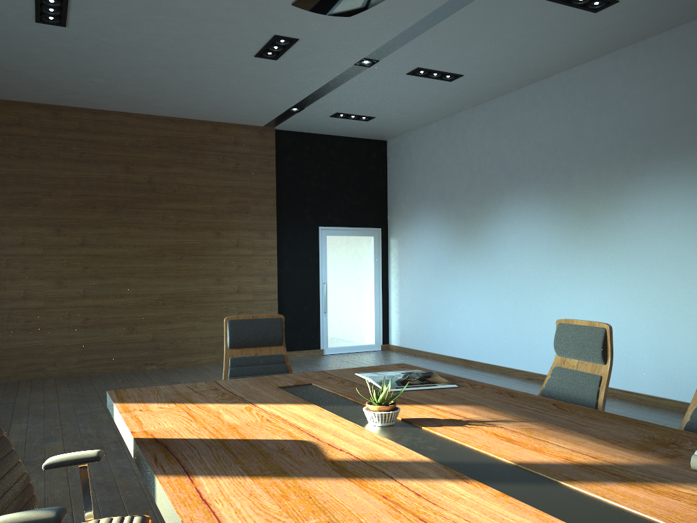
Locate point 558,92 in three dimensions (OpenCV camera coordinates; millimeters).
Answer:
(2490, -2328, 7151)

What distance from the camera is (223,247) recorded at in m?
9.29

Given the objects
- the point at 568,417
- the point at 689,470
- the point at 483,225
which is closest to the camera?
the point at 689,470

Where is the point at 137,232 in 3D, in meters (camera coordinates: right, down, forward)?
(-3.04, -0.82, 8.71)

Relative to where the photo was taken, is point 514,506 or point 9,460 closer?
point 514,506

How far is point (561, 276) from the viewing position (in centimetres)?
718

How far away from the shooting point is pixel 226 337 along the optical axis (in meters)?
3.81

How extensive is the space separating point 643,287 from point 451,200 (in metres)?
3.48

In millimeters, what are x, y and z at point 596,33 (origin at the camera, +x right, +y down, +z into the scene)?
(2443, -2523, 5937)

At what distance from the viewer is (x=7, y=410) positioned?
245 inches

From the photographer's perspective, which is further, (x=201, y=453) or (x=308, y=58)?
(x=308, y=58)

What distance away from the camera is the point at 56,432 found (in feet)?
17.5

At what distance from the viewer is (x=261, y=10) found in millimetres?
5337

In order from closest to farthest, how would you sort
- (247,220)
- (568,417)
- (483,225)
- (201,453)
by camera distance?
(201,453), (568,417), (483,225), (247,220)

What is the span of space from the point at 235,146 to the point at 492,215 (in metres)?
4.07

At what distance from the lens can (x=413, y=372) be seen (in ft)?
11.3

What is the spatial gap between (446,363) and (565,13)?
201 inches

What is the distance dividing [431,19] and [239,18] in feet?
5.81

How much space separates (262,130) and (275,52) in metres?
3.24

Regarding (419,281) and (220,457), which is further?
(419,281)

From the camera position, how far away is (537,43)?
619 cm

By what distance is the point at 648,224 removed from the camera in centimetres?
613

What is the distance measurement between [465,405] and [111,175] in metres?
7.36
